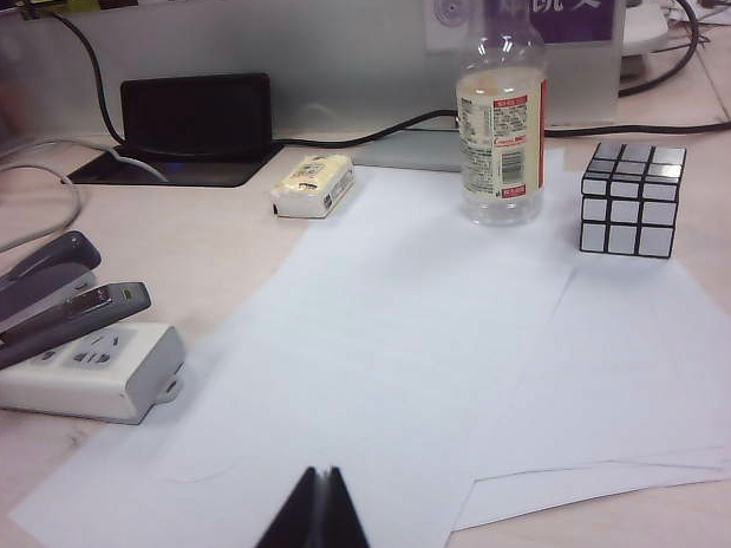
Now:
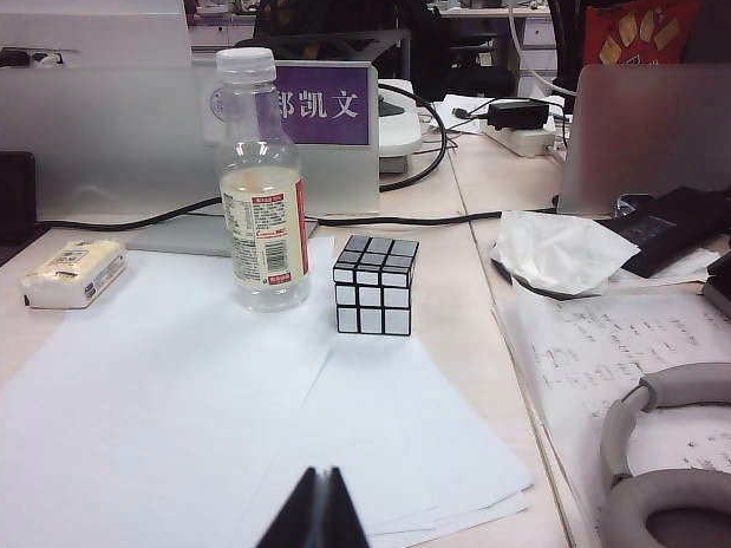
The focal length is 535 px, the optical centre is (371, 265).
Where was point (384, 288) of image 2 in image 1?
[644, 202]
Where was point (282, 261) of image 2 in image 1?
[519, 172]
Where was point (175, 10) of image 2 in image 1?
out of view
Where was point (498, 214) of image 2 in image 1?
out of view
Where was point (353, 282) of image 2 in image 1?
[606, 195]
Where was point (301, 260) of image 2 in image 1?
[538, 171]
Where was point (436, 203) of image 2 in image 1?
[687, 109]
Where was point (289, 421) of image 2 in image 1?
[535, 337]
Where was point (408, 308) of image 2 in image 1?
[671, 226]
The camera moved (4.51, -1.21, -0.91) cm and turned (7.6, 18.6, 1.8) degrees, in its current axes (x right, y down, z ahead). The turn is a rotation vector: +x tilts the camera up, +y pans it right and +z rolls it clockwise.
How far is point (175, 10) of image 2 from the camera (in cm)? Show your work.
Same point in image 1: out of view, so can't triangulate
Depth by eye ≈ 65.3 cm
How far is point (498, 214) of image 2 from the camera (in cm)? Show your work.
Same point in image 1: out of view, so can't triangulate
Depth by eye ≈ 61.6 cm
